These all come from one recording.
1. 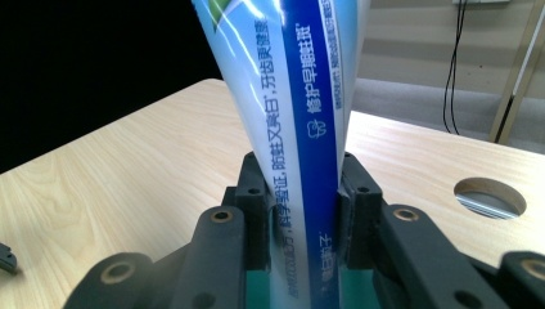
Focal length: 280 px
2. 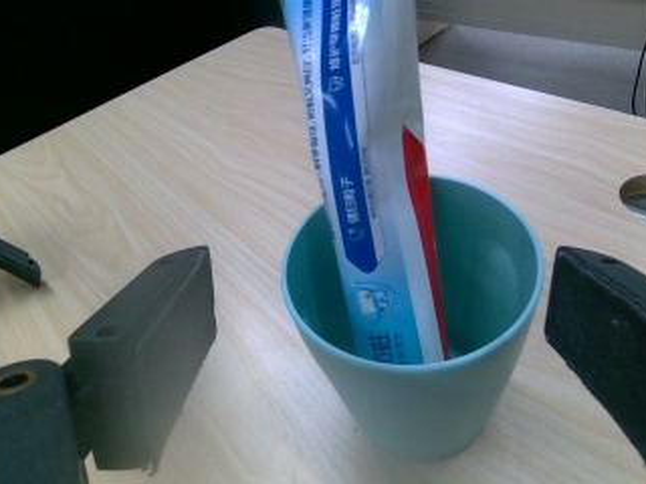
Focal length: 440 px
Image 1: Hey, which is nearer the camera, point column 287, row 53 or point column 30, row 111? point column 287, row 53
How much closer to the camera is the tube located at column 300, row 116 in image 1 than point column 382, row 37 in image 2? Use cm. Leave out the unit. 5.7
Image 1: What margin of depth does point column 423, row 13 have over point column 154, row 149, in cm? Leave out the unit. 77.3
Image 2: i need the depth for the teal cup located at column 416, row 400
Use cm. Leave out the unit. 13.2
